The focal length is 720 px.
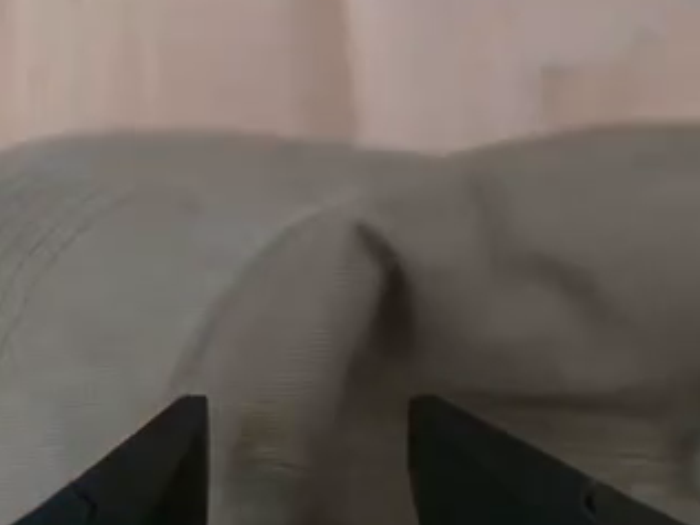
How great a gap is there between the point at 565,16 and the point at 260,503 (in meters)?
0.16

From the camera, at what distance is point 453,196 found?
0.13m

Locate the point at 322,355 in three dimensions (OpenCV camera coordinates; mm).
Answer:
(-5, 15, 119)

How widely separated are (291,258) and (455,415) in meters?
0.04

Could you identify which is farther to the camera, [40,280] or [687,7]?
[687,7]

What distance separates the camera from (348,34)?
0.664 ft

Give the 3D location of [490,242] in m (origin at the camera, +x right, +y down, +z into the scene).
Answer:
(0.023, -0.003, 0.127)

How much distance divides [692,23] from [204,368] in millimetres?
164

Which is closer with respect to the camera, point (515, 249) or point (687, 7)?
point (515, 249)

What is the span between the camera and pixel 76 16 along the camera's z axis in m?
0.20

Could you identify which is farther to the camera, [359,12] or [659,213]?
[359,12]

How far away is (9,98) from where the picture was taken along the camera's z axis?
0.634ft

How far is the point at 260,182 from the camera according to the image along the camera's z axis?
0.15 meters

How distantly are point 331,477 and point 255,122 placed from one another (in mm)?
106

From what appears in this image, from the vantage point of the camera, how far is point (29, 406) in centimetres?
12.4

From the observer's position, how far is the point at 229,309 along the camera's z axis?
0.12 meters

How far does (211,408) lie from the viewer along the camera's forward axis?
0.12m

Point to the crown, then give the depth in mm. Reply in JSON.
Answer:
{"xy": [306, 346], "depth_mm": 119}
